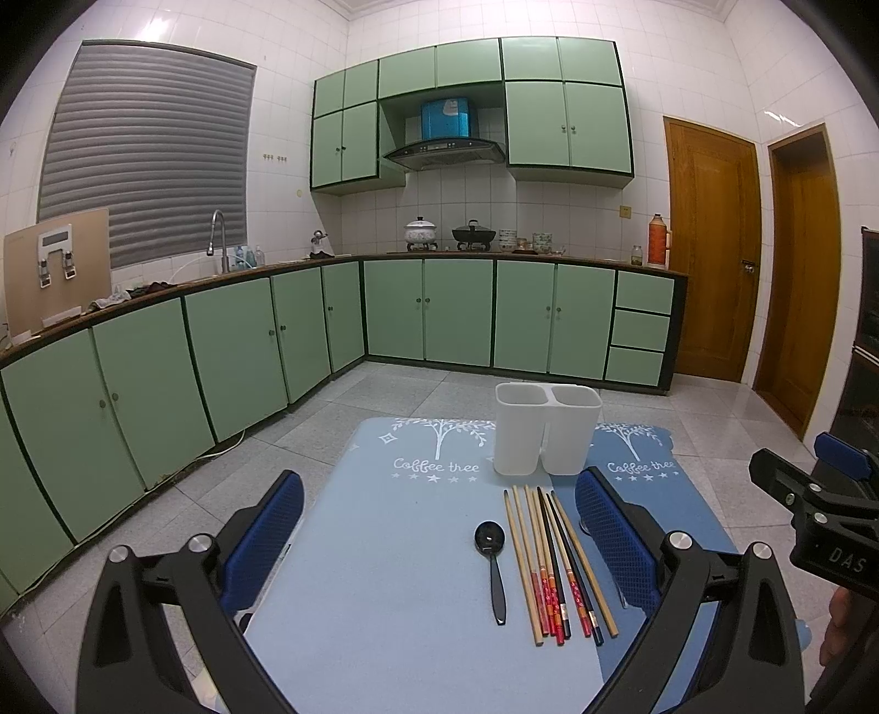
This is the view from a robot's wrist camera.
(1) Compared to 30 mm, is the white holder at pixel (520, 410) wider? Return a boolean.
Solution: true
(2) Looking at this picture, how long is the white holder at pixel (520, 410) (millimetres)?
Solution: It's 139 mm long.
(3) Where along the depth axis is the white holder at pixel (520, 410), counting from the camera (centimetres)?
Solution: Somewhere near 43.5 cm.
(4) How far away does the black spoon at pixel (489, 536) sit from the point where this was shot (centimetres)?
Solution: Close to 35.7 cm.
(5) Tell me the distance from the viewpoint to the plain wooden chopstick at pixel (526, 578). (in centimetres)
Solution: Approximately 30.6 cm.
